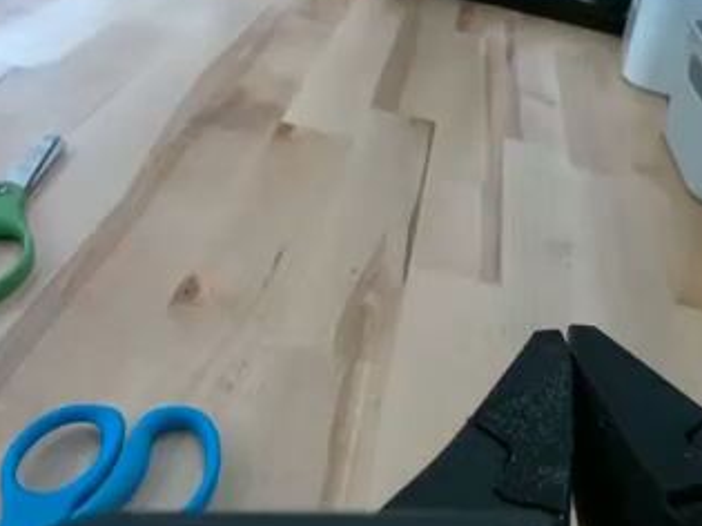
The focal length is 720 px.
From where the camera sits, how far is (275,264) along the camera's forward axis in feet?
1.066

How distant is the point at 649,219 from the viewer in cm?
39.7

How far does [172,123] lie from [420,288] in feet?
0.582

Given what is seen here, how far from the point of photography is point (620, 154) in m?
0.458

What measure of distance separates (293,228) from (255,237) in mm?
19

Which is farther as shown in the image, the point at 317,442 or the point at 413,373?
the point at 413,373

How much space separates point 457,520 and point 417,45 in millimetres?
563

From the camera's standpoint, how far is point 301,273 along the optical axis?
323 mm

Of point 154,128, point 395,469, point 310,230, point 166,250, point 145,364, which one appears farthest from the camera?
point 154,128

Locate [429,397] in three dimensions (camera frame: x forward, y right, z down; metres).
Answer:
(0.272, 0.030, 0.050)

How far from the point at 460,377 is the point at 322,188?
0.462 feet

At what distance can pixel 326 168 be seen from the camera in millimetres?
395

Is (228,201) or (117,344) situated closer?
(117,344)

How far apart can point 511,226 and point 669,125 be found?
188 millimetres

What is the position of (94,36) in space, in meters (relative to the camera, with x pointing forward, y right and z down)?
(0.488, -0.159, -0.143)

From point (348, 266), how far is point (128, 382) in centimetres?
10.6

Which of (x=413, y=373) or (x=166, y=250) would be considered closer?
(x=413, y=373)

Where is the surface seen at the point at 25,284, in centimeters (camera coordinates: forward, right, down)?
(29.9, -11.9, 0.7)

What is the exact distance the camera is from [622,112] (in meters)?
0.520

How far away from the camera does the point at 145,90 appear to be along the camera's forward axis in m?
0.440

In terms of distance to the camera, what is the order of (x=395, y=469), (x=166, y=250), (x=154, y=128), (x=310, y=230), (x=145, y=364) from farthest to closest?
1. (x=154, y=128)
2. (x=310, y=230)
3. (x=166, y=250)
4. (x=145, y=364)
5. (x=395, y=469)

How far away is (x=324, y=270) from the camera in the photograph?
32.6cm

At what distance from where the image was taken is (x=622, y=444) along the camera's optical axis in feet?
0.223
